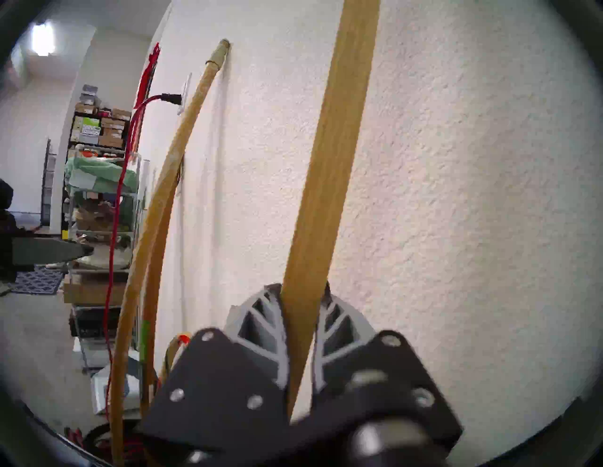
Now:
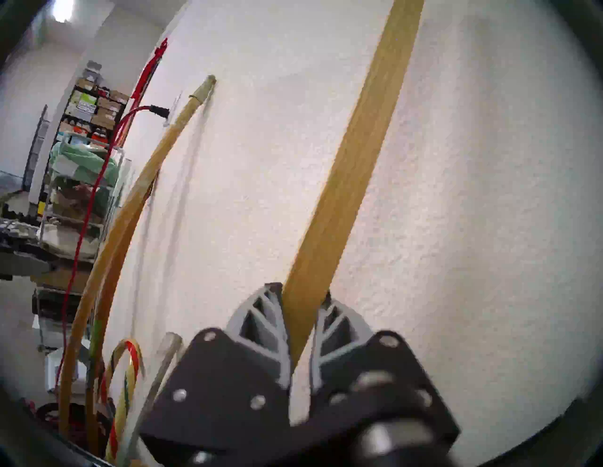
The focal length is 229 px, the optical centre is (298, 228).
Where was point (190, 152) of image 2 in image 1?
[216, 121]
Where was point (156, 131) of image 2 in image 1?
[172, 122]
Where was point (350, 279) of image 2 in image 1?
[480, 160]
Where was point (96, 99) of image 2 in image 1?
[99, 120]
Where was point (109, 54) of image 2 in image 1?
[102, 75]
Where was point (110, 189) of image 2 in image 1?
[134, 195]
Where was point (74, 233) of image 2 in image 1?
[104, 246]
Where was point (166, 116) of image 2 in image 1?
[179, 102]
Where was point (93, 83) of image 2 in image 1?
[93, 106]
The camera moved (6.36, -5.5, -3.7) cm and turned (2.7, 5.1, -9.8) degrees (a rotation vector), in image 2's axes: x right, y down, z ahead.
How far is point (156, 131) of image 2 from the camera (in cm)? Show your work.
Same point in image 1: (172, 122)
Lens distortion: too large to triangulate
Depth ~ 72.2 cm
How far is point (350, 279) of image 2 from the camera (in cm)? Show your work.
Same point in image 1: (480, 160)
Lens distortion: too large to triangulate
Depth ~ 17.1 cm
